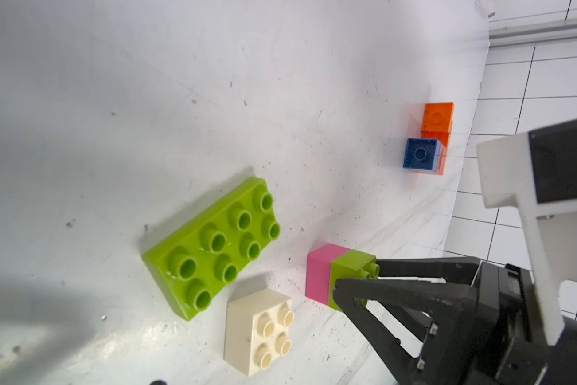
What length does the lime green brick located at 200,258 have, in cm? approximately 6.4 cm
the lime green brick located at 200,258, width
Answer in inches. approximately 1.2 in
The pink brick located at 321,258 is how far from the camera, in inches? approximately 8.2 in
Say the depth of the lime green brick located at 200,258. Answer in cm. approximately 12.3 cm
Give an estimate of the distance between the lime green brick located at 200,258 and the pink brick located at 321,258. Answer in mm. approximately 103 mm
